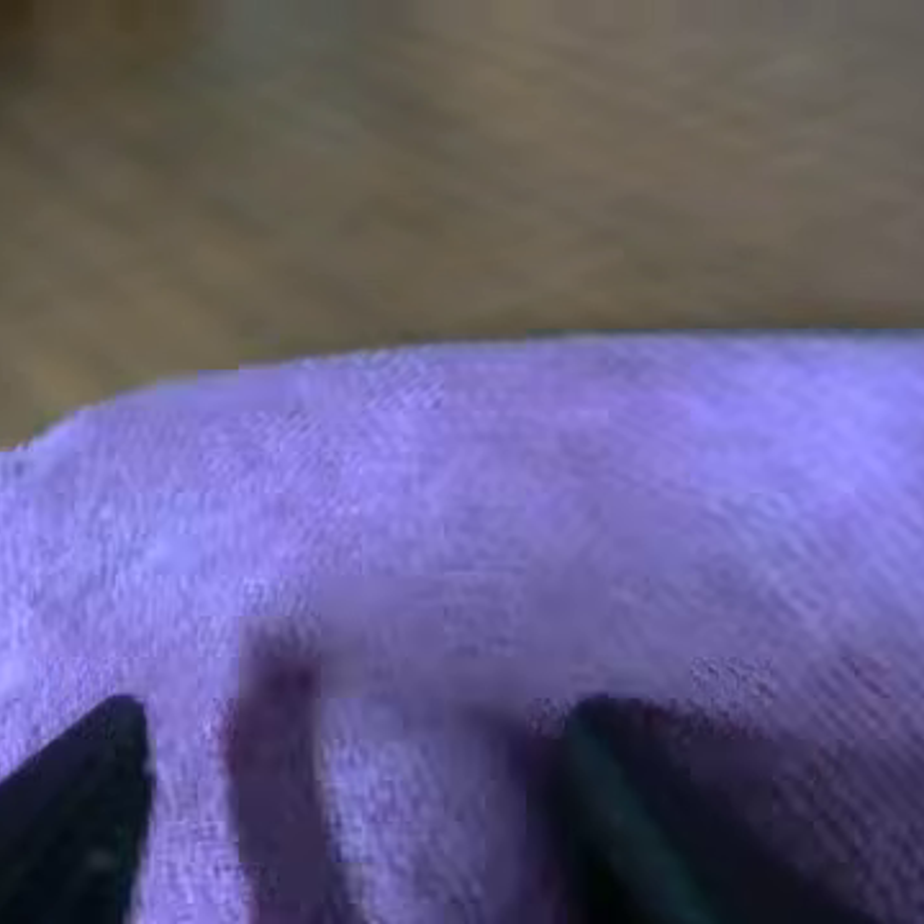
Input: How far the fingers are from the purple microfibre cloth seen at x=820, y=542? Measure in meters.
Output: about 0.056m
